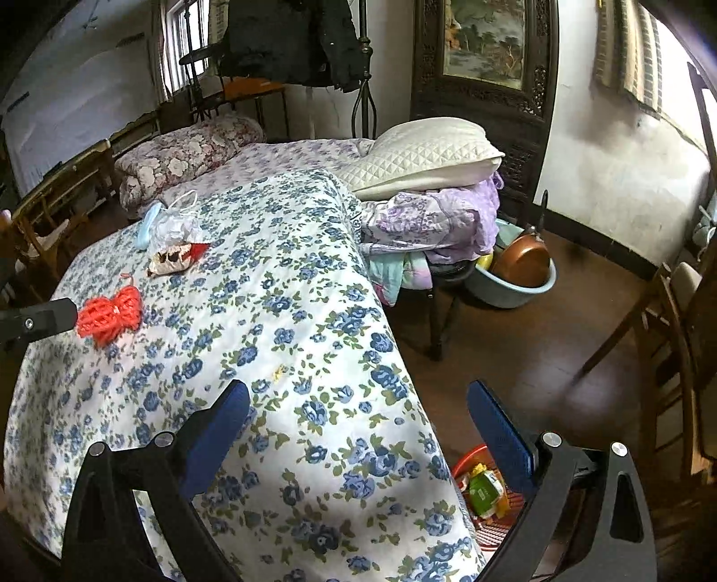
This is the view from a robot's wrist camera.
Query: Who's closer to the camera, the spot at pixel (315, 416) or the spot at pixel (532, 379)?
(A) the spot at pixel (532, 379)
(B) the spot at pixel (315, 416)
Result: (B) the spot at pixel (315, 416)
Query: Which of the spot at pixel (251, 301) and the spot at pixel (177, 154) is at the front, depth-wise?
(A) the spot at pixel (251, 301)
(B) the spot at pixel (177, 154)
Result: (A) the spot at pixel (251, 301)
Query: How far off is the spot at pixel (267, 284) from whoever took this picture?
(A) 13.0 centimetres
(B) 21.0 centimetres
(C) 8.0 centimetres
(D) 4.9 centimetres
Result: (B) 21.0 centimetres
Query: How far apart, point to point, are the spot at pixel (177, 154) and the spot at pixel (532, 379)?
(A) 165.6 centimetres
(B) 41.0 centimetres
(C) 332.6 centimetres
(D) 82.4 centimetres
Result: (A) 165.6 centimetres
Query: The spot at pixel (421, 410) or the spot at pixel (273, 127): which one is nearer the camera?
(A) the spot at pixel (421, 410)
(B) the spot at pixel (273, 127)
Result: (A) the spot at pixel (421, 410)
